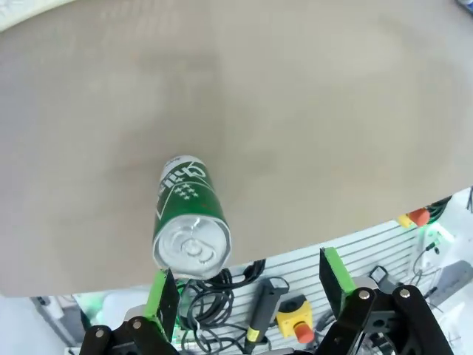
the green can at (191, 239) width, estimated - 4.6 centimeters
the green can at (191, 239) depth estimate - 16.1 centimeters
